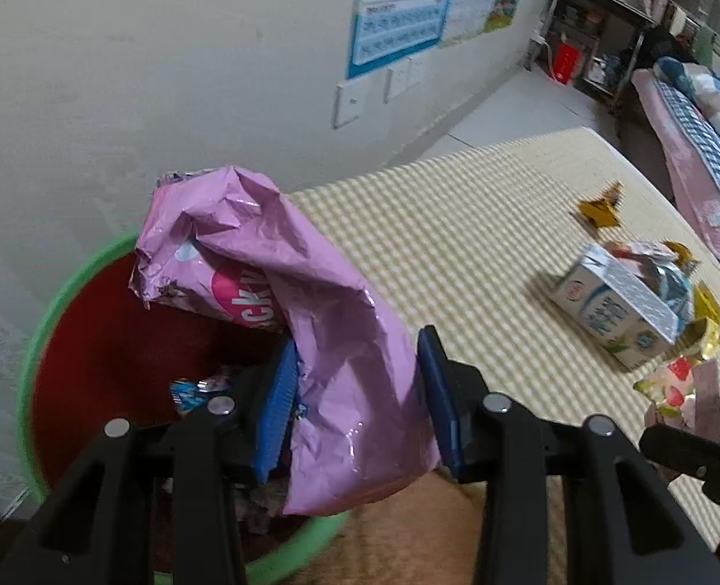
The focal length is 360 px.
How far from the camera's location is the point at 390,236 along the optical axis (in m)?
0.293

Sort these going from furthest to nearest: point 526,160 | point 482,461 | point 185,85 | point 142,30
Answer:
point 526,160 → point 185,85 → point 142,30 → point 482,461

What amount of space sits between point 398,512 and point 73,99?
0.406 metres

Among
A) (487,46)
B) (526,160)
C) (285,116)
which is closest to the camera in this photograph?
(526,160)

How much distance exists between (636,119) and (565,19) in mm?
896

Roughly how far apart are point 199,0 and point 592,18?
2.576m

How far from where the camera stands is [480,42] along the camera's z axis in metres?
0.968

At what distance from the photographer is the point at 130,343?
10.87 inches

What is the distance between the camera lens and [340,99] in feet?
1.873

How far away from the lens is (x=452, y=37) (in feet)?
2.555

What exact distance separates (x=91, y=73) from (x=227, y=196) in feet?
0.918

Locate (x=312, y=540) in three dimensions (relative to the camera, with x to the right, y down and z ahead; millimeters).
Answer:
(-22, 118, 140)

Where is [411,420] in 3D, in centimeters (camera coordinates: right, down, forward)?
(1.5, 3.7, 9.9)

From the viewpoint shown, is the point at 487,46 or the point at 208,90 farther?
the point at 487,46

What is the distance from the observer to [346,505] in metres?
0.097

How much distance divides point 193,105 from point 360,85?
1.205 ft

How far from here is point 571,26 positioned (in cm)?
156.8

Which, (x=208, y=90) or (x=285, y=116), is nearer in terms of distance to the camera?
(x=208, y=90)

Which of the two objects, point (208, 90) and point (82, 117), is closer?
point (82, 117)

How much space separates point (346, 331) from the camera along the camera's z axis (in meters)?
0.105

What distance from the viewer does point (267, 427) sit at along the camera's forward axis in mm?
78

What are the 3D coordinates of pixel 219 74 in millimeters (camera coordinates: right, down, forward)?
(-167, -250, 341)

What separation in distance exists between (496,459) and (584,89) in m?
2.659
